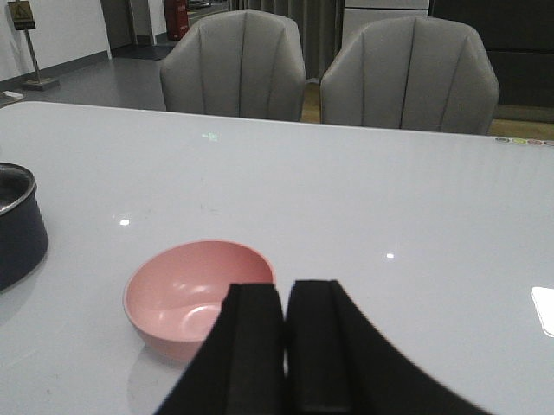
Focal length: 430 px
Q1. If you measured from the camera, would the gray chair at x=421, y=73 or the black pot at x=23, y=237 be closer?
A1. black pot

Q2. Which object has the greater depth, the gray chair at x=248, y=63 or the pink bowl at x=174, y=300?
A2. gray chair

